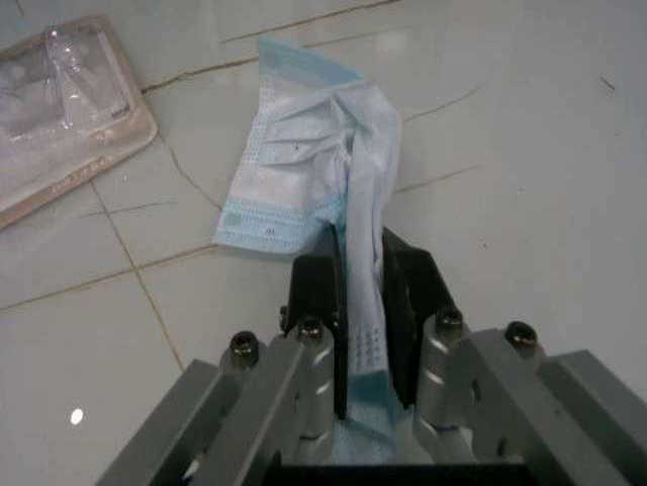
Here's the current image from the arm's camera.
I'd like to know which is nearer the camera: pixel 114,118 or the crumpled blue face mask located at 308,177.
the crumpled blue face mask located at 308,177
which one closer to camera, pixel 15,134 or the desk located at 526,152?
The desk located at 526,152.
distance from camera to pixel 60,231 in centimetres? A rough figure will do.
Maybe 15 cm.
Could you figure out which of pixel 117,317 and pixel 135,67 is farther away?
It's pixel 135,67.
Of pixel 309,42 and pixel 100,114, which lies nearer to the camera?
Pixel 100,114 is in front.
